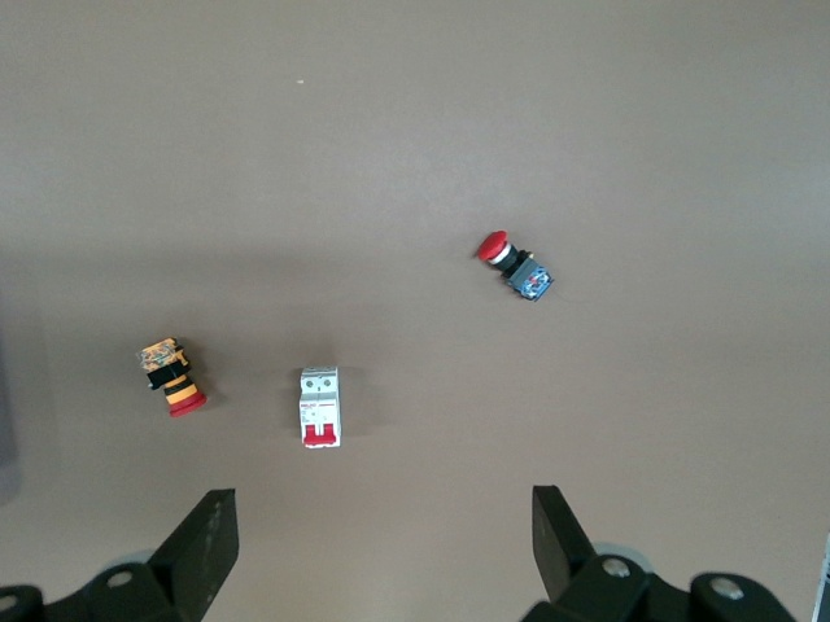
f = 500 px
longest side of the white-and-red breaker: 79 mm
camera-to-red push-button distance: 518 mm
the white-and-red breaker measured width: 40 mm
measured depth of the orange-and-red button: 497 mm
